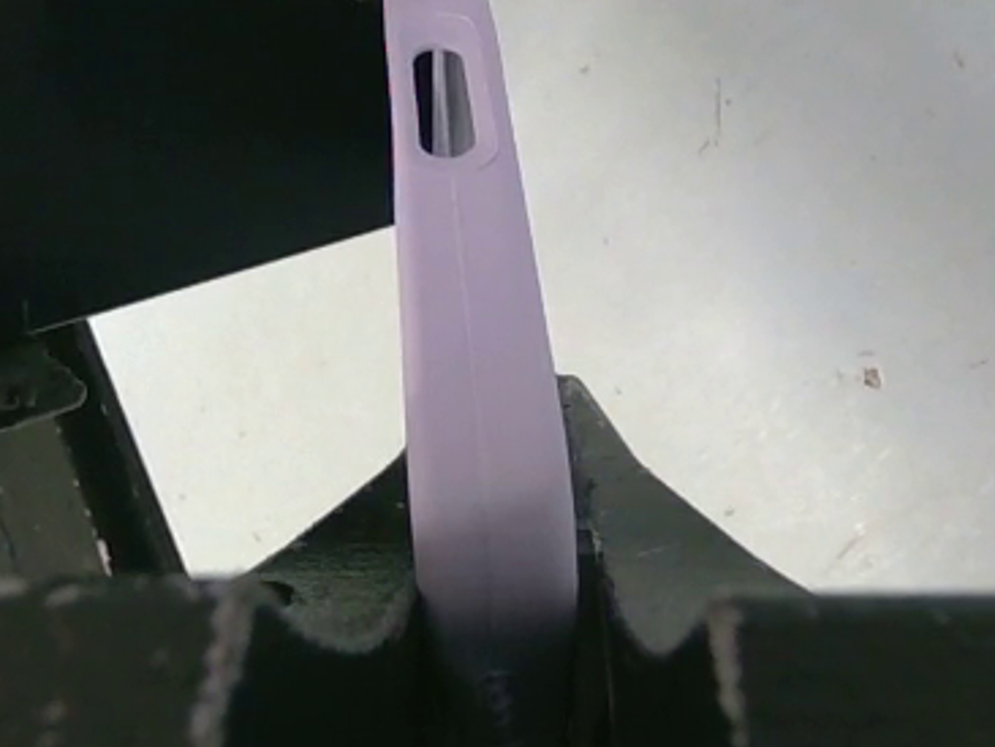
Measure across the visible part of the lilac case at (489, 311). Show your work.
Physical size ≈ 1.2 cm
Endpoints: (399, 317), (543, 308)
Apparent size = √((543 − 399)² + (317 − 308)²) = 144 px
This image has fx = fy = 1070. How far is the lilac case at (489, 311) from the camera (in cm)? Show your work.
Depth = focal length × physical size ÷ apparent size = 1070 × 1.2 ÷ 144 = 8.9 cm
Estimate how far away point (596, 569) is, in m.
0.082
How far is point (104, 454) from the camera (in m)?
0.422
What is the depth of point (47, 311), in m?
0.117
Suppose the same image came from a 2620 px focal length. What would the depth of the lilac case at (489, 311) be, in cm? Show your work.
Depth = focal length × physical size ÷ apparent size = 2620 × 1.2 ÷ 144 = 21.8 cm
